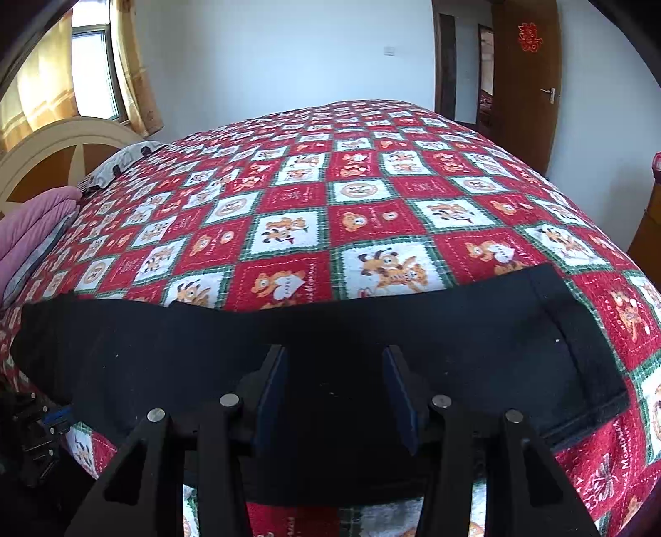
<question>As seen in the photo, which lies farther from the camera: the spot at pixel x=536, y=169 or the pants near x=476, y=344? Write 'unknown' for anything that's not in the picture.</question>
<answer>The spot at pixel x=536, y=169.</answer>
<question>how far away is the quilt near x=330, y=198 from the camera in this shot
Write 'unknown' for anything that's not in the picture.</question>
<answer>Roughly 0.339 meters.</answer>
